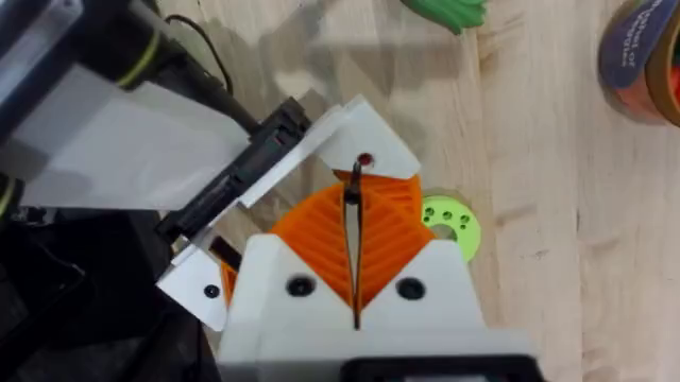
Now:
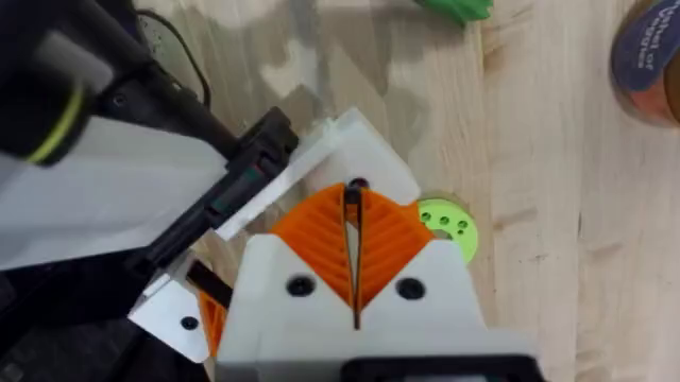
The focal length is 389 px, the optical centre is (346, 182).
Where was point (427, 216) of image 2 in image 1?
[430, 212]
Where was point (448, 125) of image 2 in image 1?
[449, 125]
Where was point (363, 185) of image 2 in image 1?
[369, 161]
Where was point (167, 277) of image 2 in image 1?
[193, 248]
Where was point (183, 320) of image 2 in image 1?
[206, 289]
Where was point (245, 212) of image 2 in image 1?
[265, 181]
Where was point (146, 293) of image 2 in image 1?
[173, 262]
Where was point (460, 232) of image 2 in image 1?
[463, 227]
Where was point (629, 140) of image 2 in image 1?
[621, 138]
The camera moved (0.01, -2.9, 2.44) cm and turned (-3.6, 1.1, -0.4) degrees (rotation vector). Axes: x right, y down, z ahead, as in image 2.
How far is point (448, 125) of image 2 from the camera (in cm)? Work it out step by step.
In image 1: (449, 125)
Lens distortion: small
Without the rotation = (449, 125) rotated by (3.6, -1.1, 0.4) degrees = (443, 101)
Parallax in y = 101 − 125 = -24 px
Pixels from centre = 101 − 182 = -81 px
Depth = (focal length × move down − pixels from centre × move ahead) / parallax = (389 × (-2.9) − (-81) × 2.44) / (-24) = (-1128.1 − (-197.64)) / (-24) = -930.46 / (-24) = 38.8 cm
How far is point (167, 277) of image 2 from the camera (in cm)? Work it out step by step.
In image 1: (193, 248)
Lens distortion: small
Without the rotation = (193, 248) rotated by (3.6, -1.1, 0.4) degrees = (185, 222)
Parallax in y = 222 − 277 = -55 px
Pixels from centre = 222 − 182 = 40 px
Depth = (focal length × move down − pixels from centre × move ahead) / parallax = (389 × (-2.9) − 40 × 2.44) / (-55) = (-1128.1 − 97.6) / (-55) = -1225.7 / (-55) = 22.3 cm
